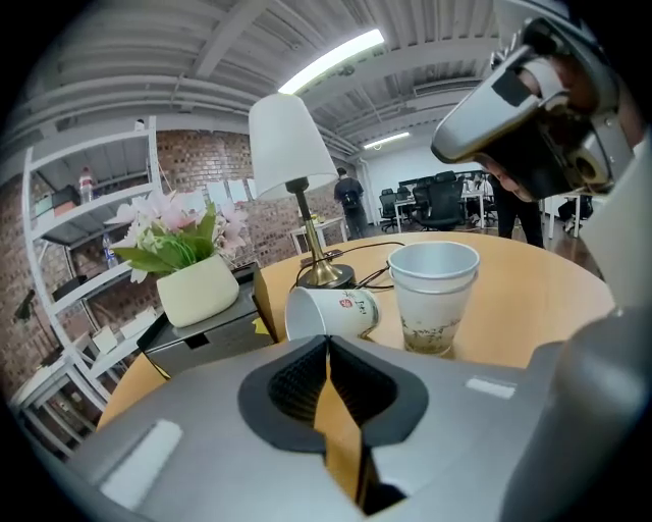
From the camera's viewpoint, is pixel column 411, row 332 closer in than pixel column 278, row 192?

Yes.

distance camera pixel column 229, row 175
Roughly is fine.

Around 1.6 m.

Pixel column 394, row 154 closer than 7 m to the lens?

Yes.

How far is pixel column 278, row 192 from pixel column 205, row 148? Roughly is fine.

Around 2.0 m.

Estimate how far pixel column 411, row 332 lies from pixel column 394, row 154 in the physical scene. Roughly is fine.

Around 5.3 m.

